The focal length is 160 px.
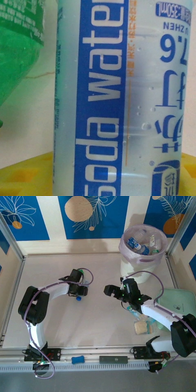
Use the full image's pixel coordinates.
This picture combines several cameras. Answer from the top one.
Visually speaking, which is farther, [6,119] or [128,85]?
[6,119]

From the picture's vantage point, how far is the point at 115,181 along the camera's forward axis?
52 mm

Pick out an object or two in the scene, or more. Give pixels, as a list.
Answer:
- clear bottle (116, 98)

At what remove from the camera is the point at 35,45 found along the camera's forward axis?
75mm

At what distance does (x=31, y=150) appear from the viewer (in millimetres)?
108

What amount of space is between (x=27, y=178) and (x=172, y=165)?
0.196ft

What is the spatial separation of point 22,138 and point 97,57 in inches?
3.30

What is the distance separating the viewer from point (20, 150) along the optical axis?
0.11m

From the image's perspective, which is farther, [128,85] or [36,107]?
[36,107]

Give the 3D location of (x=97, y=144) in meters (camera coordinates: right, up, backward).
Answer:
(0.000, -0.015, -0.053)

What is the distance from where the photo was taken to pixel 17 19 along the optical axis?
0.206 ft

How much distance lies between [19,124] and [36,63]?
4.1 cm

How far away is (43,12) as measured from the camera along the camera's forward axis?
0.262 feet

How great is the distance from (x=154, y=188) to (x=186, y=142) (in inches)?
3.17

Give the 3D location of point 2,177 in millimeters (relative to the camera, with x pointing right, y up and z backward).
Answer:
(-37, -31, -65)

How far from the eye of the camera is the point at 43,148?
109mm

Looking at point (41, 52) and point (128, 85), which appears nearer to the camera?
point (128, 85)

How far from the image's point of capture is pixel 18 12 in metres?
0.06
